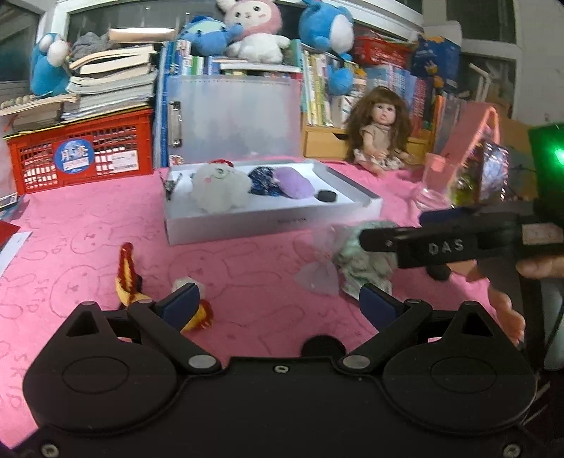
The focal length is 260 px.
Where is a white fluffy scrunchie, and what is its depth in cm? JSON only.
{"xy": [220, 188], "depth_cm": 35.3}
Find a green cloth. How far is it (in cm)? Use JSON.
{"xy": [359, 267], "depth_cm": 21.6}
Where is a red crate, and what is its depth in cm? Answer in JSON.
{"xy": [104, 147], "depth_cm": 45.8}
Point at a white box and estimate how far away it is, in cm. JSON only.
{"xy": [267, 215], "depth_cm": 30.7}
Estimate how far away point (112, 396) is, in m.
0.04
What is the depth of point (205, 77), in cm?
49.8
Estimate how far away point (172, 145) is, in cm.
50.6
